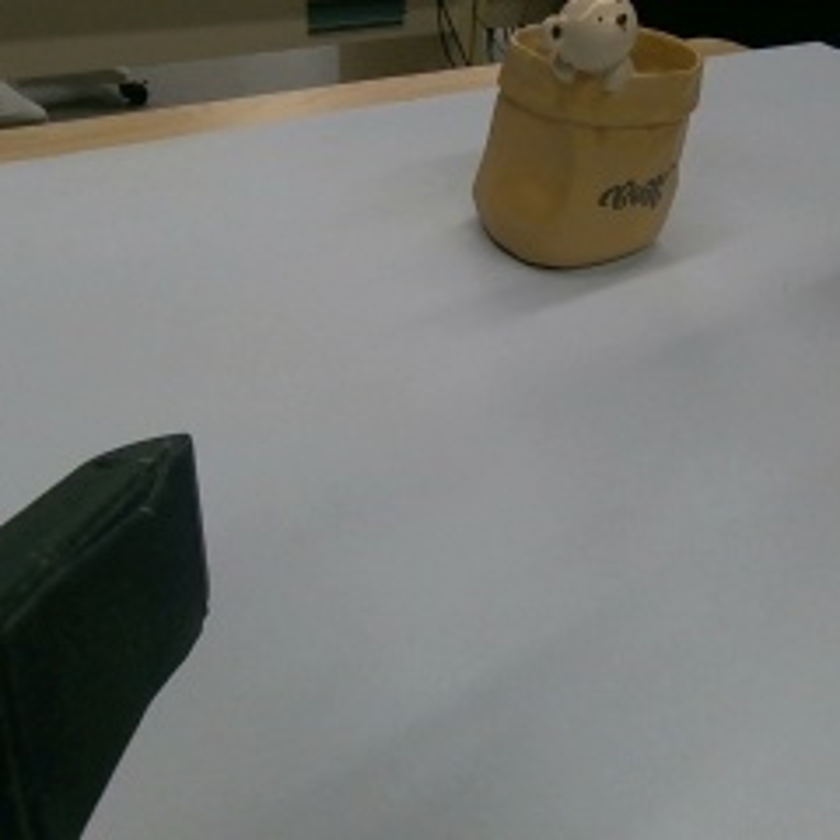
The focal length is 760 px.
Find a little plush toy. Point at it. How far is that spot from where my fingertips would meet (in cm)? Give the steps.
Where the fingertips would meet: pixel (531, 470), depth ≈ 11.4 cm
Little plush toy: pixel (596, 40), depth ≈ 24.9 cm
Forward = object depth − fingertip depth = 24.9 − 11.4 = 13.5 cm
Right of the fingertips ≈ 3.3 cm
Down from the fingertips ≈ -13.3 cm
Distance = √(forward² + right² + down²) = √(13.5² + 3.3² + (-13.3)²) = 19.2 cm
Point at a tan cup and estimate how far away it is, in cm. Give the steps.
Location: (575, 176)
Edges: (492, 123), (676, 167)
Span in pixels = √((676 − 492)² + (167 − 123)²) = 189 px
Real span ≈ 7.5 cm
Distance = focal length × real span / span in pixels = 760 × 7.5 / 189 = 30.2 cm
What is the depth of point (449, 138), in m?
0.41
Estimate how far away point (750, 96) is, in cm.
50.9
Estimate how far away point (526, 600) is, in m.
0.19
